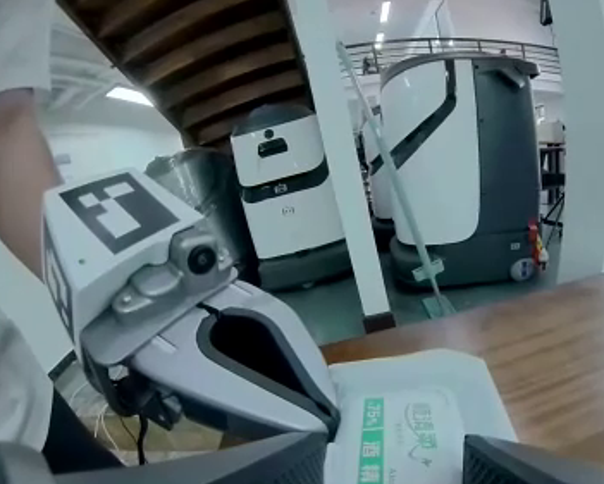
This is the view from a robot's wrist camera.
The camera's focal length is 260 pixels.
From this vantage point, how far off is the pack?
Depth: 112 mm.
